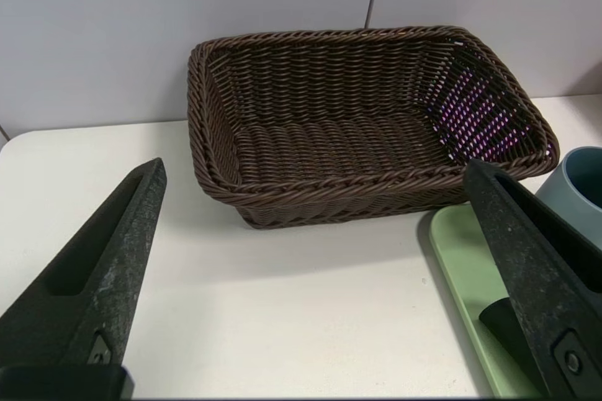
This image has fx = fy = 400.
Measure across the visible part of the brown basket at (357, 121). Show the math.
Physical size ~ 29.9 cm
Opposite edges: (189, 138), (534, 106)
Apparent size = sqrt((534 - 189)**2 + (138 - 106)**2) = 346 px
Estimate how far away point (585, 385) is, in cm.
7.1
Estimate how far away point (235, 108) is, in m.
0.431
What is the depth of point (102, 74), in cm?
41.2
